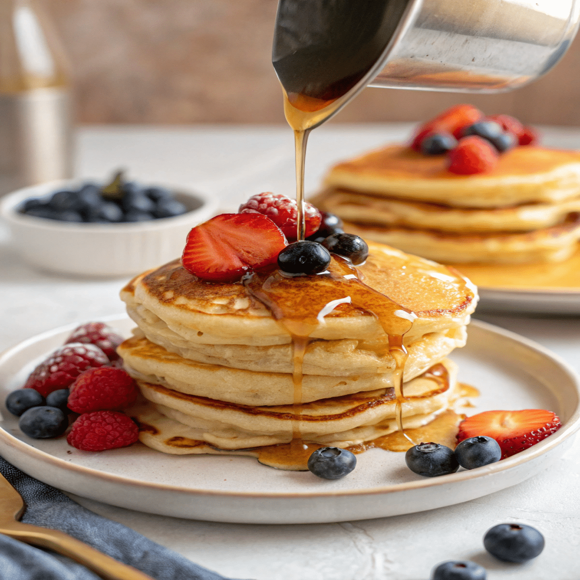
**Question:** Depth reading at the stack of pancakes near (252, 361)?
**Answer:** 0.353 m

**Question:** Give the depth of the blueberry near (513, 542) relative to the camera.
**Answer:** 0.302 m

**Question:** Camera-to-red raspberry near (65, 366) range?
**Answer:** 0.386 m

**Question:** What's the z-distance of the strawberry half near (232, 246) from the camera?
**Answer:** 0.361 m

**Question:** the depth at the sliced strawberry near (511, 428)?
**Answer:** 0.351 m

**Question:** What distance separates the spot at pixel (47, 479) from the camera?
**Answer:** 0.329 m

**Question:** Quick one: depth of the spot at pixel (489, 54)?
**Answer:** 0.368 m

